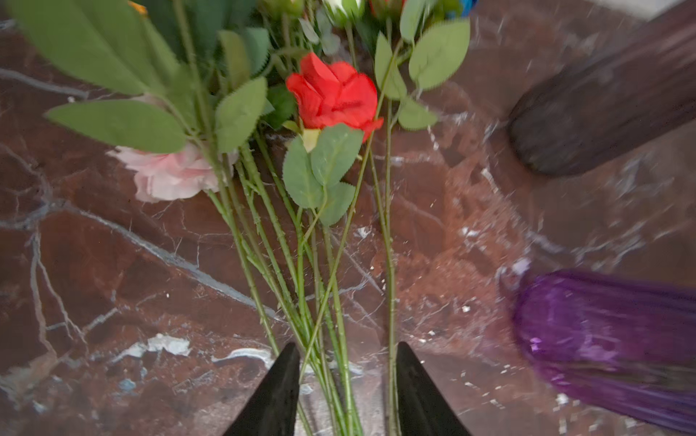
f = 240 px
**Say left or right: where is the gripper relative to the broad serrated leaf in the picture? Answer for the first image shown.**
right

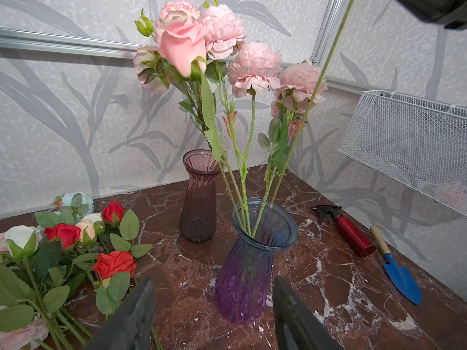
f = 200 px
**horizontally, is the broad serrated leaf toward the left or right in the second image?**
left

